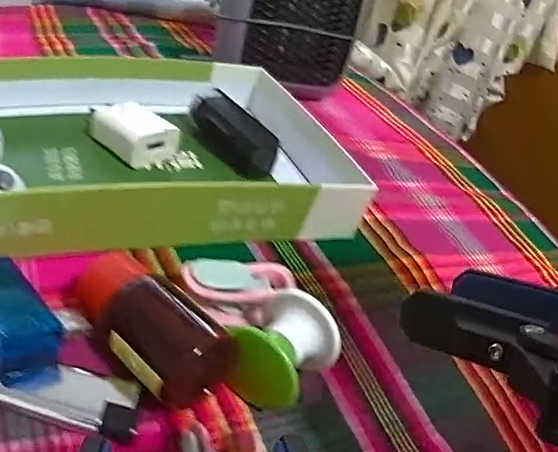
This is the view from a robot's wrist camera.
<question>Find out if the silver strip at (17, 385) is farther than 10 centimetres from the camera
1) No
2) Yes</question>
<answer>2) Yes</answer>
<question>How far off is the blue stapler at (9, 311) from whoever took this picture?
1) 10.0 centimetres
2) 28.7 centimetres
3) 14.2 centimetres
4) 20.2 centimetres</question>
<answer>3) 14.2 centimetres</answer>
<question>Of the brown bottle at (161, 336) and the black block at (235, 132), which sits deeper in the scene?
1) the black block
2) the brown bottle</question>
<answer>1) the black block</answer>
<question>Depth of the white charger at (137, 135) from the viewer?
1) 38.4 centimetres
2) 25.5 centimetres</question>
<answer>2) 25.5 centimetres</answer>
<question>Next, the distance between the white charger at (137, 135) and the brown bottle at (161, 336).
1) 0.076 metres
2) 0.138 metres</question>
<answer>2) 0.138 metres</answer>
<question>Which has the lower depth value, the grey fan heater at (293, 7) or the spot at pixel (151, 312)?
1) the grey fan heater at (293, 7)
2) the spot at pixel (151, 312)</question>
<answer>2) the spot at pixel (151, 312)</answer>
